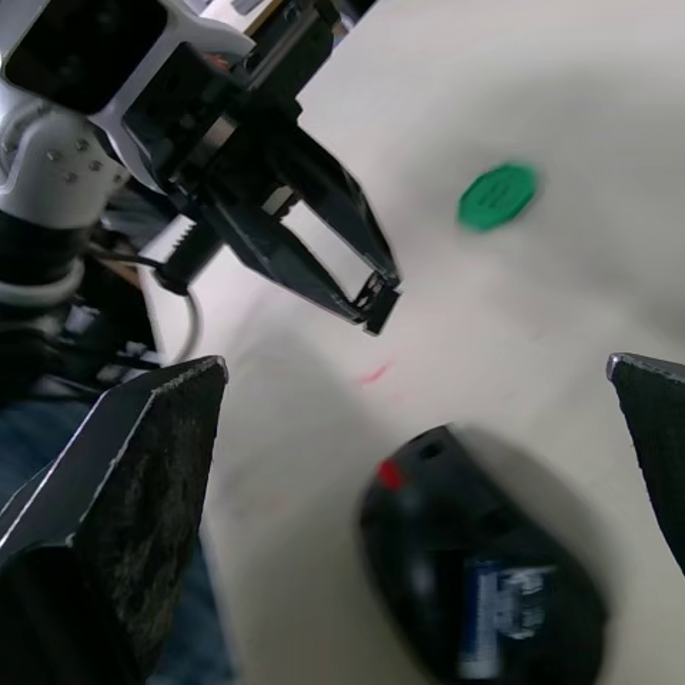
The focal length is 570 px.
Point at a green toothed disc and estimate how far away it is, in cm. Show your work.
Position in the image: (497, 196)
Edges: (466, 227), (529, 164)
Apparent size = √((529 − 466)² + (227 − 164)²) = 89 px
Real size ≈ 4.7 cm
Distance = focal length × real size ÷ apparent size = 570 × 4.7 ÷ 89 = 30.1 cm
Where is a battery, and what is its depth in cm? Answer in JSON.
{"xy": [488, 612], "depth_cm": 16.6}
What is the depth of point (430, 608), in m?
0.176
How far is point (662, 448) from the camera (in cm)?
8.5
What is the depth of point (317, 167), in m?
0.172
